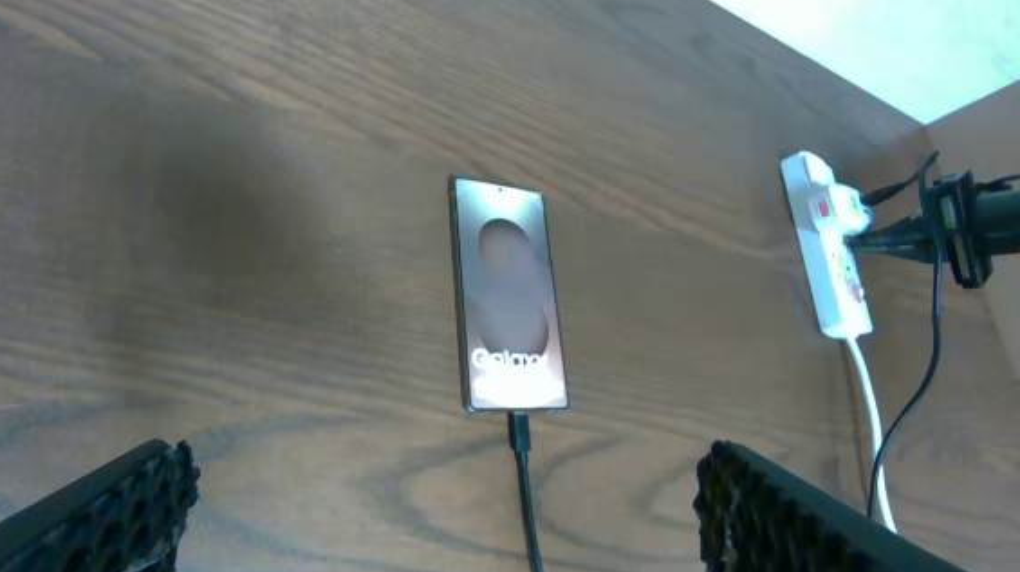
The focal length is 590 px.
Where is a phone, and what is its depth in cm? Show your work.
Pixel: (500, 240)
Opposite edges: (500, 185), (516, 410)
Apparent size = sqrt((516 - 500)^2 + (410 - 185)^2) = 226 px
Physical size ≈ 15.9 cm
Distance from the camera = focal length * physical size / apparent size = 590 * 15.9 / 226 = 41.5 cm
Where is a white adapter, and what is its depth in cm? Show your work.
Pixel: (829, 212)
Opposite edges: (816, 155), (860, 334)
Apparent size = sqrt((860 - 816)^2 + (334 - 155)^2) = 184 px
Physical size ≈ 19.8 cm
Distance from the camera = focal length * physical size / apparent size = 590 * 19.8 / 184 = 63.5 cm
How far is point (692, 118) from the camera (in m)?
0.60
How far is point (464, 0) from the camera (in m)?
0.48
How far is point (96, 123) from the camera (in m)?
0.31
